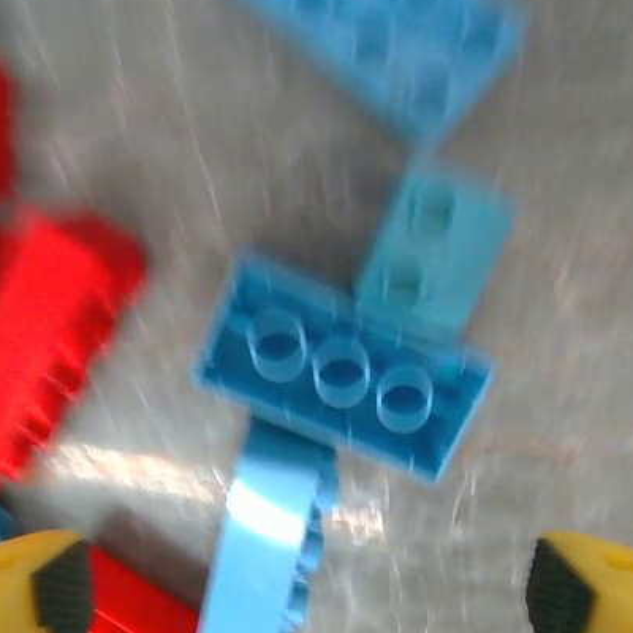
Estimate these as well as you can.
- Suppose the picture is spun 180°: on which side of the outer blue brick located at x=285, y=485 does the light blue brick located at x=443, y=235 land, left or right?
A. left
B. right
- A
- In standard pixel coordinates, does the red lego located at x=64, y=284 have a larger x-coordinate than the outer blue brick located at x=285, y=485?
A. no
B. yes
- A
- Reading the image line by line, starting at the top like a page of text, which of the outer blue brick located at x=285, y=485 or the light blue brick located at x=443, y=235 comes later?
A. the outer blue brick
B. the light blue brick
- A
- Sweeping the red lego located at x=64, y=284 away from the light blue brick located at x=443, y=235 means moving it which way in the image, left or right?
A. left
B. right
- A
